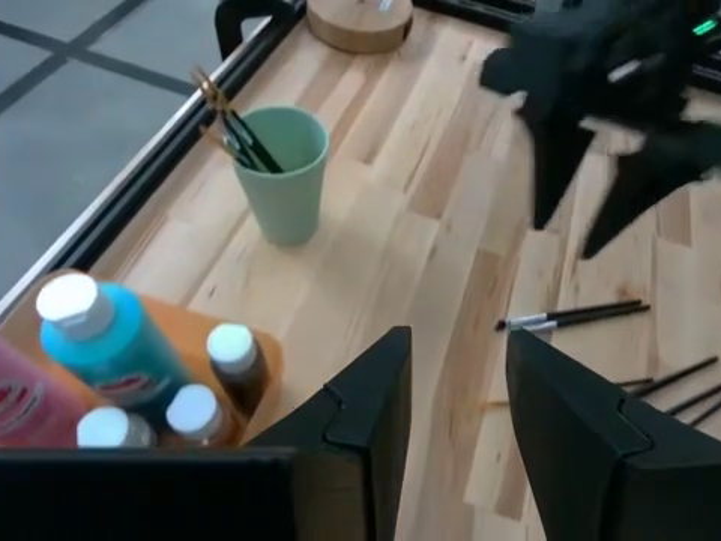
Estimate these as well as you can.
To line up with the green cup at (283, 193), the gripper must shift left.
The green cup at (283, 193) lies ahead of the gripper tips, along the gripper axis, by 11.6 in.
